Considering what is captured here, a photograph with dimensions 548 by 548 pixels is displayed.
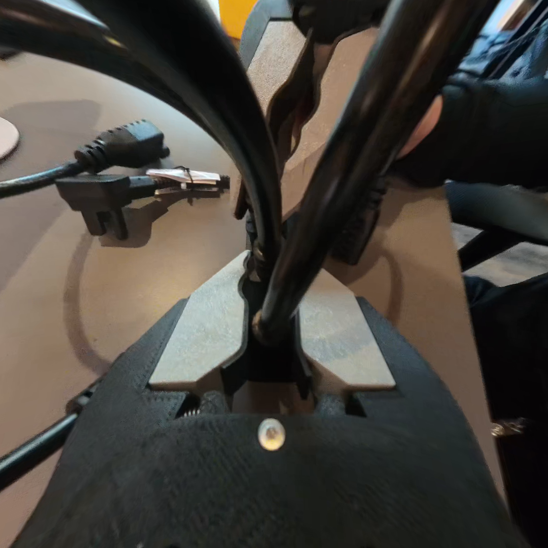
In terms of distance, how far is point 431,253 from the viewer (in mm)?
217

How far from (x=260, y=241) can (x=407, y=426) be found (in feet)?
0.230

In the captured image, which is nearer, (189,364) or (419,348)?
(189,364)

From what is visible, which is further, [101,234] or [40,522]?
[101,234]

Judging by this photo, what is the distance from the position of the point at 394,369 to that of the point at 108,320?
163 millimetres

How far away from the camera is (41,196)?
0.176m

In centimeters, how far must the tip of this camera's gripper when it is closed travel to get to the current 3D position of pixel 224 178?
9.6

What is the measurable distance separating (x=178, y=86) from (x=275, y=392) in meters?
0.153

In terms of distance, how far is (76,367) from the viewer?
135 mm

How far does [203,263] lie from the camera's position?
0.575ft

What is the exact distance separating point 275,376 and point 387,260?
0.458ft

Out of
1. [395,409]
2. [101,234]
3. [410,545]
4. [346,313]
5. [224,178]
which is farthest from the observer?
[224,178]

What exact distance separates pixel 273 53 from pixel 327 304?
0.126 meters

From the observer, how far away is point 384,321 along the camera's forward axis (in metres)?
0.084

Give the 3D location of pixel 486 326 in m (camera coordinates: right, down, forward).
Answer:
(0.294, 0.072, 0.318)

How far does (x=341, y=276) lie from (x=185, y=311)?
0.137 meters

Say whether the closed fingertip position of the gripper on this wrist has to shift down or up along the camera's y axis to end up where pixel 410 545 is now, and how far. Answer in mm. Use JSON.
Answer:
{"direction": "down", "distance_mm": 58}

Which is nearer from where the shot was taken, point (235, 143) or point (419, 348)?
point (235, 143)

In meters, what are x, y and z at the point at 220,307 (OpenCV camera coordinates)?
(-0.021, 0.013, 0.090)

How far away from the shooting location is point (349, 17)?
0.111 m

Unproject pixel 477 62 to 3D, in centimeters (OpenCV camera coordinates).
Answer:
(194.2, -201.5, 219.2)

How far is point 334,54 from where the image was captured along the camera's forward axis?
0.347 ft

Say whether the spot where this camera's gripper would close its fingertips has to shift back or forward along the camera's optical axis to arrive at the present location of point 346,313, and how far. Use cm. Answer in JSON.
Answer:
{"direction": "back", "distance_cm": 6.6}

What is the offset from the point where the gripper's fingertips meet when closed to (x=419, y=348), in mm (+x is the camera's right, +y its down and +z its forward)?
(111, 72, 22)

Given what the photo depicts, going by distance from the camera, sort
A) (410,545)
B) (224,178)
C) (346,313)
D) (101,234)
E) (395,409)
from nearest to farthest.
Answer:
1. (410,545)
2. (395,409)
3. (346,313)
4. (101,234)
5. (224,178)

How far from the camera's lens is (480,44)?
2.390 m

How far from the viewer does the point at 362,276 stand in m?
0.193
